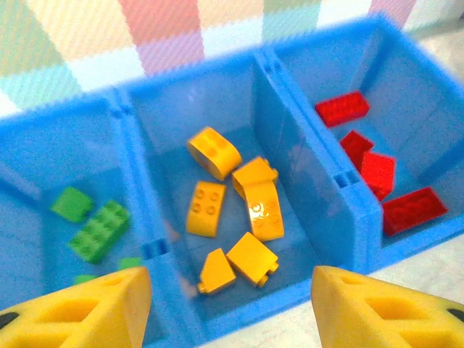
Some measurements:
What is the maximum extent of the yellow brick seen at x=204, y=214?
around 5.9 cm
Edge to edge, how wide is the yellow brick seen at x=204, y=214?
around 3.2 cm
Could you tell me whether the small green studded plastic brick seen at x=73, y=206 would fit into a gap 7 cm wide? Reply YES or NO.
YES
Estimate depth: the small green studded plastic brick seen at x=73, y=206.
around 31.1 cm
